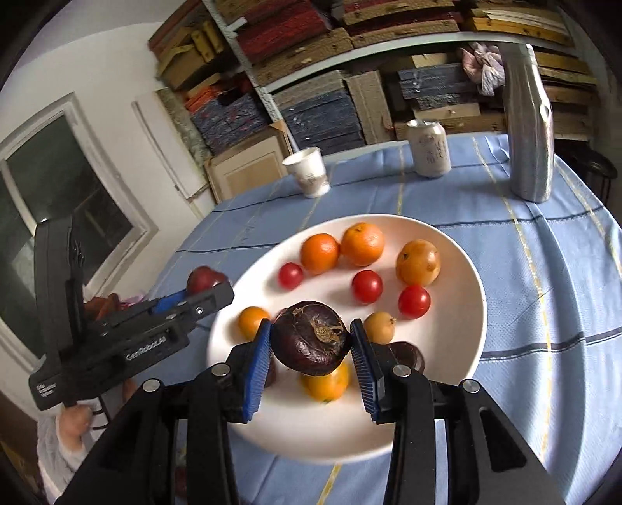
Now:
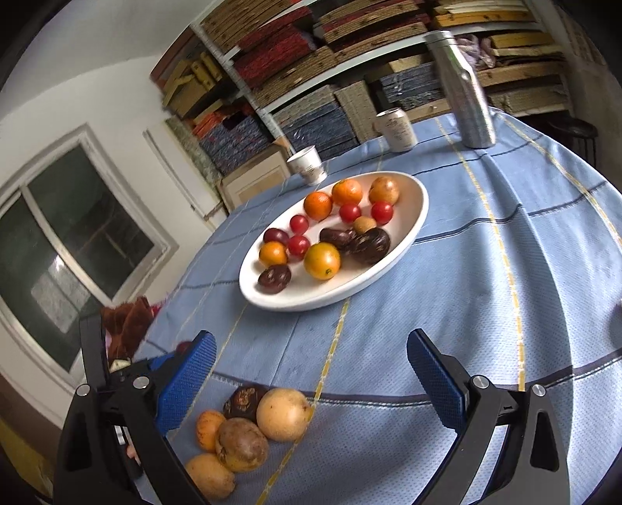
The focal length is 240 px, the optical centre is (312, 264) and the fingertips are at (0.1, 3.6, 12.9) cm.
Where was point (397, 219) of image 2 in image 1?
[432, 311]
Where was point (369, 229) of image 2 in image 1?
[395, 341]
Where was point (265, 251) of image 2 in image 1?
[244, 319]
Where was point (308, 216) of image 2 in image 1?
[305, 267]
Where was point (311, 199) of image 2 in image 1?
[311, 246]
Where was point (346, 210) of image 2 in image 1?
[363, 283]
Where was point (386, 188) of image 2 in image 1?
[427, 265]
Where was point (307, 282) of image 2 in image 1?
[295, 393]
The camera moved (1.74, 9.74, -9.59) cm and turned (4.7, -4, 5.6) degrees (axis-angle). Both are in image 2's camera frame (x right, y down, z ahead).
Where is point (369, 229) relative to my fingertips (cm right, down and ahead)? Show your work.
Same point in image 1: (395, 341)
Lens distortion: small
Corrected for the turn = (395, 341) rotated by (-4.7, 4, -5.6) degrees = (426, 356)
Shift in y = 356 - 229 = 127 px
Pixels from centre = 356 - 264 = 92 px
Depth = (focal length * move down - pixels from centre * move ahead) / shift = (240 * 9.74 - 92 * (-9.59)) / 127 = (2337.6 - (-882.28)) / 127 = 3219.88 / 127 = 25.4 cm
Right of the camera = (x - centre x) * depth / focal length = (369 - 312) * 25.4 / 240 = 6.0 cm
Down from the camera = (y - centre y) * depth / focal length = (229 - 264) * 25.4 / 240 = -3.7 cm
From the fingertips = (right, down, depth) - fingertips = (6.0, -3.7, 25.4) - (0.1, 3.6, 12.9) = (5.9, -7.3, 12.5) cm
Between the fingers? no
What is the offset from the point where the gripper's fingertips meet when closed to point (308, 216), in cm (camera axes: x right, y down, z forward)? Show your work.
Same point in image 1: (305, 267)
Lens distortion: small
Corrected for the turn = (305, 267) rotated by (-4.7, 4, -5.6) degrees = (323, 287)
Shift in y = 287 - 216 = 71 px
Pixels from centre = 287 - 264 = 23 px
Depth = (focal length * move down - pixels from centre * move ahead) / shift = (240 * 9.74 - 23 * (-9.59)) / 71 = (2337.6 - (-220.57)) / 71 = 2558.17 / 71 = 36.0 cm
Right of the camera ~ -0.6 cm
Down from the camera ~ -7.4 cm
From the fingertips = (right, down, depth) - fingertips = (-0.6, -7.4, 36.0) - (0.1, 3.6, 12.9) = (-0.7, -11.0, 23.1) cm
Between the fingers? no
